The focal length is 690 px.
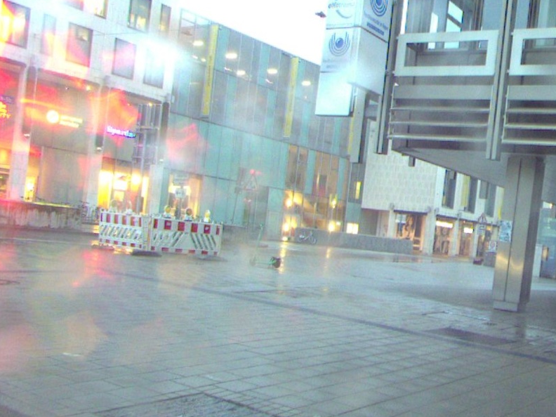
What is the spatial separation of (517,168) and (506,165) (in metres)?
1.87

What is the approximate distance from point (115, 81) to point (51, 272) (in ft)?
139

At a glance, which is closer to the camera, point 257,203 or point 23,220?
point 257,203

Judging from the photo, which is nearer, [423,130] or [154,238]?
[423,130]

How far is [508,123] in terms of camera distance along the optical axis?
12346 mm

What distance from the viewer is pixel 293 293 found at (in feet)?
44.3

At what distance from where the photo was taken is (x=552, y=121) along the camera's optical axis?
41.8ft

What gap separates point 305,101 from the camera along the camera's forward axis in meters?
72.7

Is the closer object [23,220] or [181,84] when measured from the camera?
[23,220]

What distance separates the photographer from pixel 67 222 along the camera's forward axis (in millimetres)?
28222

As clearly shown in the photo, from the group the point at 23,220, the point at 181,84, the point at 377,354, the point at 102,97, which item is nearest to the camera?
the point at 377,354

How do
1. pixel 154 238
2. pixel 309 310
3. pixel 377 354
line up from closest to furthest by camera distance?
pixel 377 354
pixel 309 310
pixel 154 238

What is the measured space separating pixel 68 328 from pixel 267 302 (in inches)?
167

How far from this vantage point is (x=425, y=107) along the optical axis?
1362 cm

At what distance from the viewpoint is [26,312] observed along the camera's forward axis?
361 inches

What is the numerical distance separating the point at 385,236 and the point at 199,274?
163ft

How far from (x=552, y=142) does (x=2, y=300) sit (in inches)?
347

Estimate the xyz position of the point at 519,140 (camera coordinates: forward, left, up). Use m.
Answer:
(12.13, -4.37, 1.23)

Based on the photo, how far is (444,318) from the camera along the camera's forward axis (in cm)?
1194

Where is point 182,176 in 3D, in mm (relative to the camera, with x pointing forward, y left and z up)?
(22976, 2838, 925)

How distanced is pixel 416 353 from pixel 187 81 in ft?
184

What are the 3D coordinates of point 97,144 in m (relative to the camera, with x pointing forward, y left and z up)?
(53.10, 12.21, 4.27)

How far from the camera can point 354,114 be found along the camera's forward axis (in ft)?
54.7
